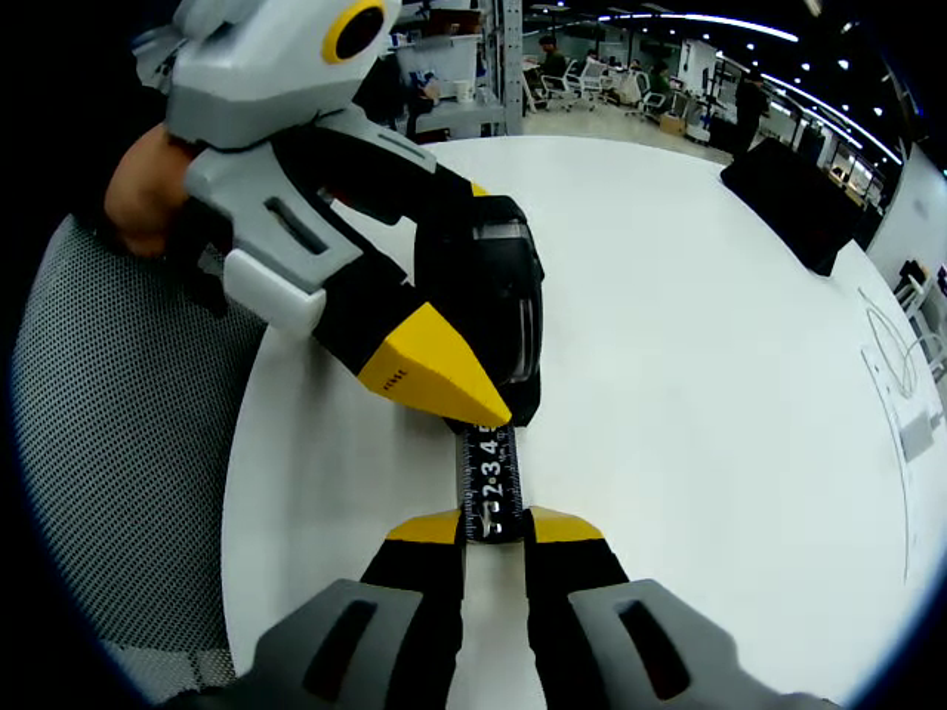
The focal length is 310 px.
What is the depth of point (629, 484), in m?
0.129
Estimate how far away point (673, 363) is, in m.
0.162
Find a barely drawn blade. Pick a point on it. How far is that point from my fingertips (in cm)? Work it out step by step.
Where the fingertips would meet: pixel (495, 506), depth ~ 12.5 cm
Barely drawn blade: pixel (491, 474), depth ~ 12.1 cm
Forward = object depth - fingertip depth = 12.1 - 12.5 = -0.4 cm
Right of the fingertips ~ -0.2 cm
Down from the fingertips ~ -1.7 cm
Distance = sqrt(forward**2 + right**2 + down**2) = sqrt((-0.4)**2 + (-0.2)**2 + (-1.7)**2) = 1.8 cm
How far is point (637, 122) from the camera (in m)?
2.844
